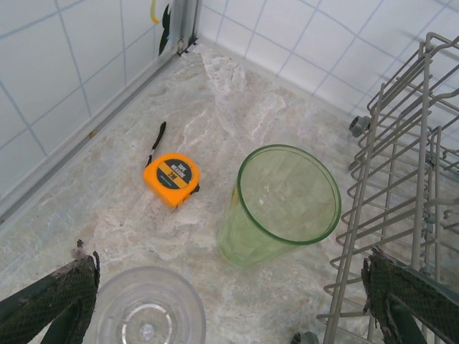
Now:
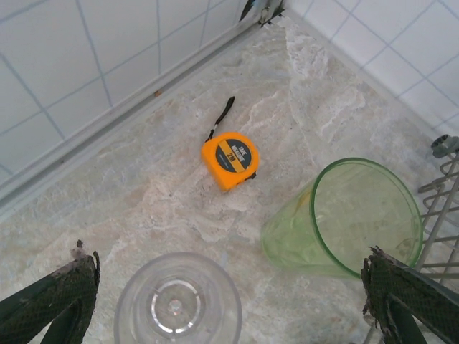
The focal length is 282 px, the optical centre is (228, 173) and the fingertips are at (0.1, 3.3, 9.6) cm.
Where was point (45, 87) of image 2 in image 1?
out of view
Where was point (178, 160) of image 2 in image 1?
[123, 191]
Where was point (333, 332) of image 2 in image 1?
[304, 313]
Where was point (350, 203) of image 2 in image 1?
[280, 187]
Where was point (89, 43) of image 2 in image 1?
[7, 97]
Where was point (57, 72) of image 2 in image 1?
out of view
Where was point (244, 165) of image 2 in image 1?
[186, 180]
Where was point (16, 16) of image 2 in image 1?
out of view
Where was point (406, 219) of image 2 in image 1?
[330, 193]
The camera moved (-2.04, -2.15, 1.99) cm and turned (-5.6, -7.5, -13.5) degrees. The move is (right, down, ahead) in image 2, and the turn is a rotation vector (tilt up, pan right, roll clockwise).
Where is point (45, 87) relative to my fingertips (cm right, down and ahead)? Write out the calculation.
Same point in image 1: out of view, so can't triangulate
Depth ≈ 26.1 cm
Right of the camera ≈ -17.2 cm
Down from the camera ≈ -8.1 cm
From the fingertips = (right, down, depth) − fingertips = (-17.2, -8.1, 26.1) − (0.1, 3.3, 9.6) = (-17.3, -11.4, 16.5) cm
Between the fingers? no
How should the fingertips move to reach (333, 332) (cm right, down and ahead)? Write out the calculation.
Same point in image 1: (304, 313)
Lens distortion: small
Corrected for the turn = (304, 313) rotated by (5.6, 7.5, 13.5) degrees = (308, 302)
Shift in y = 302 − 332 = -30 px
Pixels from centre = 302 − 173 = 129 px
Depth = (focal length × move down − pixels from centre × move ahead) ÷ shift = (282 × (-2.15) − 129 × 1.99) ÷ (-30) = (-606.3 − 256.71) ÷ (-30) = -863.01 ÷ (-30) = 28.8 cm
Right of the camera ≈ 10.9 cm
Down from the camera ≈ 16.4 cm
From the fingertips = (right, down, depth) − fingertips = (10.9, 16.4, 28.8) − (0.1, 3.3, 9.6) = (10.8, 13.1, 19.2) cm
Between the fingers? no
